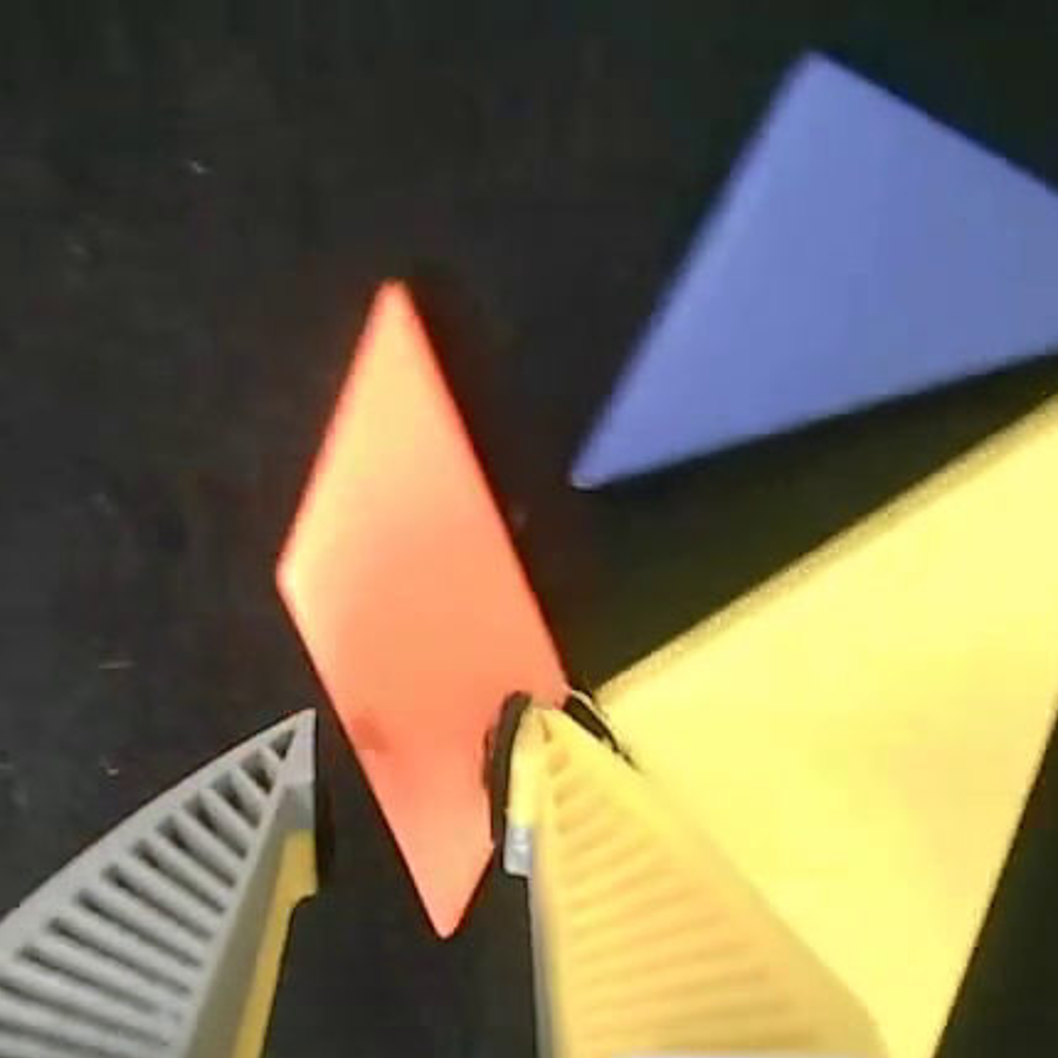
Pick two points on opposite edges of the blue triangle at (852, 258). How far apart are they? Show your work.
Physical span ≈ 3.7 cm
Endpoints: (796, 64), (893, 396)
Span in pixels = √((893 − 796)² + (396 − 64)²) = 346 px
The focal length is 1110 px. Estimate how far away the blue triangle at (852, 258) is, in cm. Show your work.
Distance = focal length × physical span ÷ span in pixels = 1110 × 3.7 ÷ 346 = 11.9 cm
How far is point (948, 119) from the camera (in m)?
0.121
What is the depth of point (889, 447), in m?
0.129
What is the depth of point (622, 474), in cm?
13.1
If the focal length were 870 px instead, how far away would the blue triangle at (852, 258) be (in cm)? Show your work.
Distance = focal length × physical span ÷ span in pixels = 870 × 3.7 ÷ 346 = 9.3 cm
